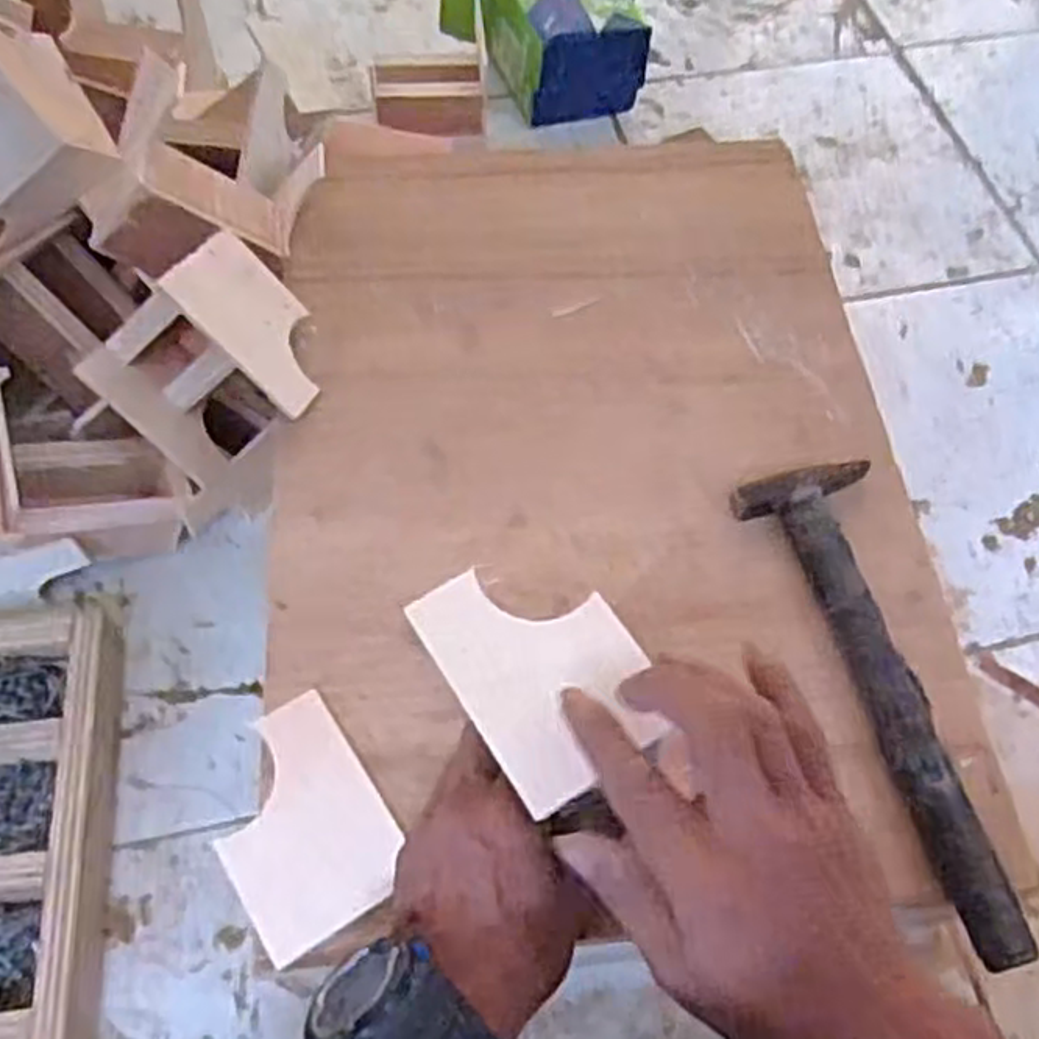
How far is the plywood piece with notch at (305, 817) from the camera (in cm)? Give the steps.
Opposite edges: (258, 721), (372, 910)
True size across the view ~ 9.9 cm
Size in pixels = sqrt((372 - 258)**2 + (910 - 721)**2) = 221 px
Focal length ~ 1030 px
Distance from the camera = focal length * true size / size in pixels = 1030 * 9.9 / 221 = 46.1 cm
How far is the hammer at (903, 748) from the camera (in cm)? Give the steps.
Opposite edges: (815, 465), (994, 973)
True size across the view ~ 26.0 cm
Size in pixels = sqrt((994 - 815)**2 + (973 - 465)**2) = 539 px
Distance from the camera = focal length * true size / size in pixels = 1030 * 26.0 / 539 = 49.7 cm
